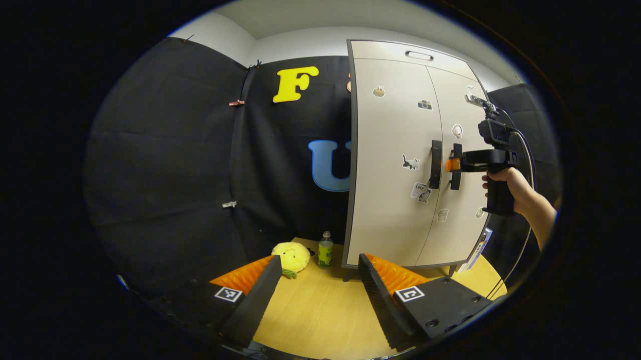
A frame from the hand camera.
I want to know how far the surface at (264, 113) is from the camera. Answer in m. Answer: 0.857m.
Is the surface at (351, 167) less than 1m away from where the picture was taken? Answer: Yes.
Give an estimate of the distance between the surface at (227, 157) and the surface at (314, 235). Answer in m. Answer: 0.763m.
